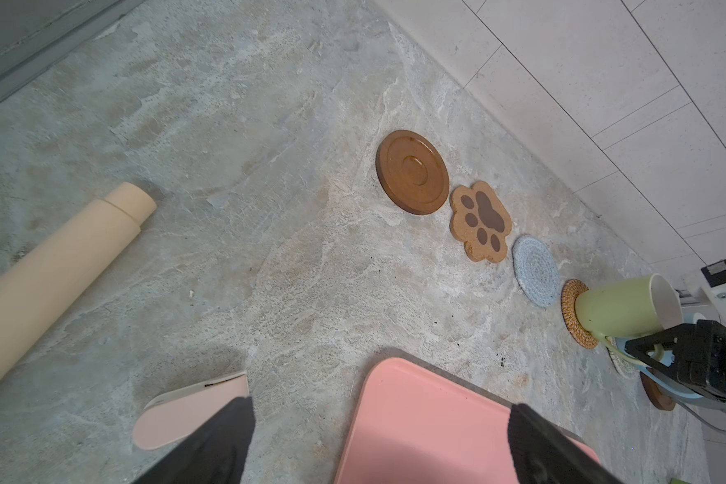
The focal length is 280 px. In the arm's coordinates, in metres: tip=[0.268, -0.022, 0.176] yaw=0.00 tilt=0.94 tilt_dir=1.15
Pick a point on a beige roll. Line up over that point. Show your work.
Beige roll: pixel (64, 263)
Going straight down, the gripper lands at: (287, 376)
Offset right in the picture: about -0.146 m
Offset up in the picture: about 0.066 m
Picture right, in the arm's axes = (cos(yaw), sin(yaw)) = (cos(0.00), sin(0.00)) = (1.000, 0.000)
Picture up, in the arm's axes = (-sin(yaw), cos(yaw)) = (0.000, 1.000)
Move = offset right * picture right + offset up * picture up = -0.146 * (1.000, 0.000) + 0.066 * (0.000, 1.000) = (-0.146, 0.066) m
New position = tip + move = (0.268, -0.022) + (-0.146, 0.066) = (0.122, 0.044) m
Distance to move = sqrt((-0.146)^2 + 0.066^2) = 0.160 m
Lined up before moving (within 0.02 m)? 0.160 >= 0.02, so no
